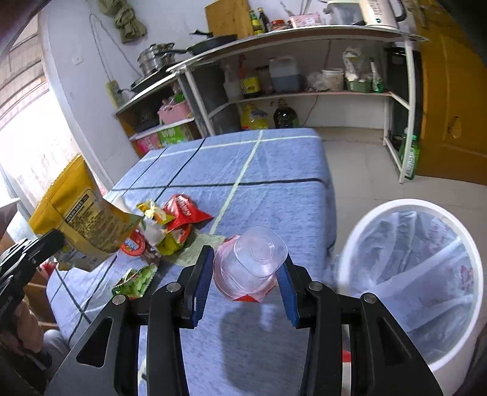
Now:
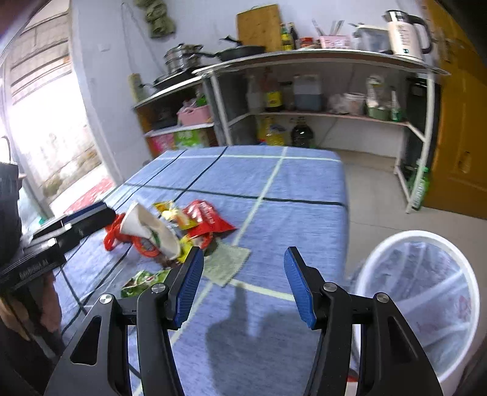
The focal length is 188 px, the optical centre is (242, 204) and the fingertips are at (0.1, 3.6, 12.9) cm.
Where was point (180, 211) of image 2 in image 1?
[160, 208]
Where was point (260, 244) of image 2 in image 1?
[236, 230]
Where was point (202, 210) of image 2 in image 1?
[179, 204]
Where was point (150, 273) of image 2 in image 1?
[136, 271]
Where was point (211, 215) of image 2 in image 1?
[188, 207]
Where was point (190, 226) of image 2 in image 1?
[167, 221]
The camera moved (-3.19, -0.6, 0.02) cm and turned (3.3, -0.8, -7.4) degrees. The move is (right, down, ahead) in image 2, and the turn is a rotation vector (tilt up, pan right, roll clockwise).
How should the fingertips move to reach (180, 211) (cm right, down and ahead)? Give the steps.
In image 1: (160, 208)
Lens distortion: too large to triangulate
Depth by eye: about 26.1 cm
Right of the camera: about -8.9 cm
Down from the camera: about 0.9 cm
From the fingertips = (right, down, depth) - fingertips = (-8.9, 0.9, 26.1) - (0.1, 3.6, 12.9) = (-9.0, -2.7, 13.2) cm
If I closed now, would that point be between the fingertips? no
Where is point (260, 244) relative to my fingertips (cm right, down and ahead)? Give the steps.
In image 1: (236, 230)
Lens distortion: small
Without the rotation = (236, 230) rotated by (-3.3, 0.8, 7.4) degrees = (235, 240)
Disparity in x = 235 - 260 = -25 px
Pixels from centre = 235 - 242 = -7 px
Depth = (focal length * move right - pixels from centre * move ahead) / disparity = (188 * (-3.19) - (-7) * 0.02) / (-25) = (-599.72 - (-0.14)) / (-25) = -599.58 / (-25) = 24.0 cm
Right of the camera = (x - centre x) * depth / focal length = (260 - 242) * 24.0 / 188 = 2.3 cm
Down from the camera = (y - centre y) * depth / focal length = (244 - 204) * 24.0 / 188 = 5.1 cm
From the fingertips = (right, down, depth) - fingertips = (2.3, 5.1, 24.0) - (0.1, 3.6, 12.9) = (2.2, 1.5, 11.1) cm
If I closed now, would that point be between the fingertips? no
